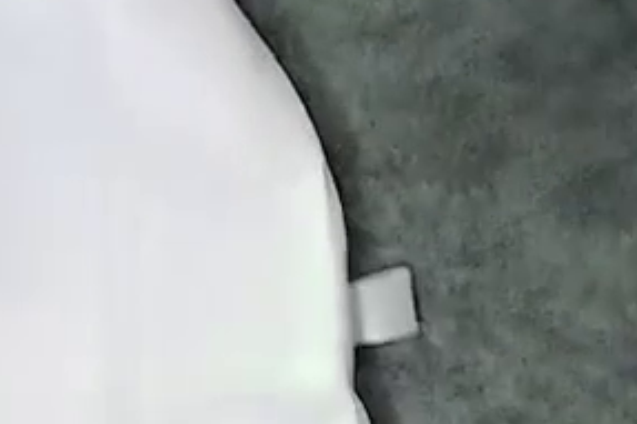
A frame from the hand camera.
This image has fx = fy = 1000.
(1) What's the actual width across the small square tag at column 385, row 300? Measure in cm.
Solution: 1.4
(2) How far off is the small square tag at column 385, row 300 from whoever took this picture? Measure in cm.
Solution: 20.9
